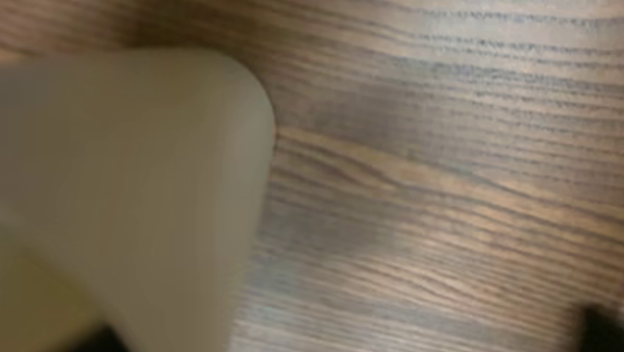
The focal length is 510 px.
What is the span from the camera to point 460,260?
23.2 cm

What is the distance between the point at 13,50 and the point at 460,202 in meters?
0.201

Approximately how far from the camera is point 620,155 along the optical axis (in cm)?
21.2

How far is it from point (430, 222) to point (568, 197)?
0.064m

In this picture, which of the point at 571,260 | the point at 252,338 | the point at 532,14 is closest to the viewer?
the point at 532,14

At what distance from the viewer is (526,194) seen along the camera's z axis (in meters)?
0.221

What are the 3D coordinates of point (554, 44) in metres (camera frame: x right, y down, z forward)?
(0.103, -0.055, 0.201)

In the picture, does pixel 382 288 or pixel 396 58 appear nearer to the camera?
pixel 396 58

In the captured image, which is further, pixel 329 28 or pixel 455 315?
pixel 455 315

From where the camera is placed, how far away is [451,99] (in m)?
0.212

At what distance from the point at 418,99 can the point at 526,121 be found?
0.159 ft

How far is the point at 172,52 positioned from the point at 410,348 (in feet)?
0.565

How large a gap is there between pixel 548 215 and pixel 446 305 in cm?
6.4

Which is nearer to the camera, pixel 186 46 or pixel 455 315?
pixel 186 46

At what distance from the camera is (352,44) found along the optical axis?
209 mm

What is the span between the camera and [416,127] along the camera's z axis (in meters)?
0.216

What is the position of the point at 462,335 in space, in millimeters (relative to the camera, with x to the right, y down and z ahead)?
(73, 77, 243)

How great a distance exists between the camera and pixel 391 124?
21.7 cm

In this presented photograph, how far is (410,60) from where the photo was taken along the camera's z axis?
0.209m

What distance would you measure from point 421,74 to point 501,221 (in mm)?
77

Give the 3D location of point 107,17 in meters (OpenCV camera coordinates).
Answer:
(-0.083, -0.065, 0.216)

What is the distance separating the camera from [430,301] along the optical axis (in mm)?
239

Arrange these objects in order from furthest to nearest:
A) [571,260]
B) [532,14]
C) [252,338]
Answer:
[252,338]
[571,260]
[532,14]
